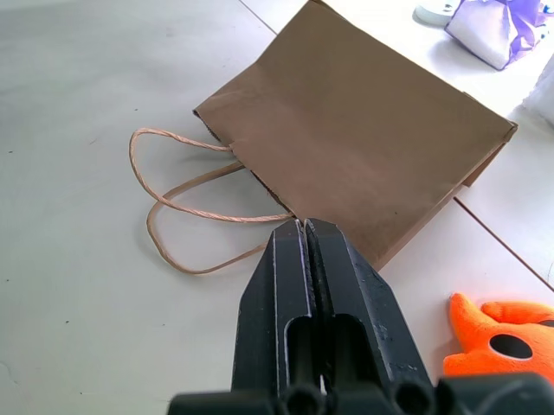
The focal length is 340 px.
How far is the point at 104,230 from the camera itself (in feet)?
0.801

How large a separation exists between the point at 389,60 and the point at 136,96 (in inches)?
9.25

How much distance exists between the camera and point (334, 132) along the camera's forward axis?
273mm

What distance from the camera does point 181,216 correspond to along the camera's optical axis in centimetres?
25.7

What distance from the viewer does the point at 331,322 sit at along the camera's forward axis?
0.062 metres

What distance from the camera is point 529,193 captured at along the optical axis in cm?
31.2

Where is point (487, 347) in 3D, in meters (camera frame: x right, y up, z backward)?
(0.120, -0.079, -0.188)

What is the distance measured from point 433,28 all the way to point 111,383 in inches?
22.43

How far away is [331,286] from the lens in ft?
0.219

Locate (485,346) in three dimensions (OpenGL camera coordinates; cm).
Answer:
(12.0, -7.9, -19.1)

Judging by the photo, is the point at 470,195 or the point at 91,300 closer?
the point at 91,300

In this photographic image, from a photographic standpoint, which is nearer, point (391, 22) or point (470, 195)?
point (470, 195)

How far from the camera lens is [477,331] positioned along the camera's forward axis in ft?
0.670

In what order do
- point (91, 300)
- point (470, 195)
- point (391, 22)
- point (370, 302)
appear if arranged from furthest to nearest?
1. point (391, 22)
2. point (470, 195)
3. point (91, 300)
4. point (370, 302)

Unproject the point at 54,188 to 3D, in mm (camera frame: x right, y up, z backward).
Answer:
(-168, 15, -260)

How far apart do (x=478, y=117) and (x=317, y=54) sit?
137 mm

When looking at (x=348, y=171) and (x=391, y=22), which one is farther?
(x=391, y=22)

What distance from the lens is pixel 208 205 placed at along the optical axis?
0.870ft

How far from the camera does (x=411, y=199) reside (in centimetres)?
24.0

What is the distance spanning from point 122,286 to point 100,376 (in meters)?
0.054

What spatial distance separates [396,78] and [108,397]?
0.292 m

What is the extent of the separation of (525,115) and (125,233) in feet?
1.394

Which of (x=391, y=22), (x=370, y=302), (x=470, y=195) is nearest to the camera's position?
(x=370, y=302)
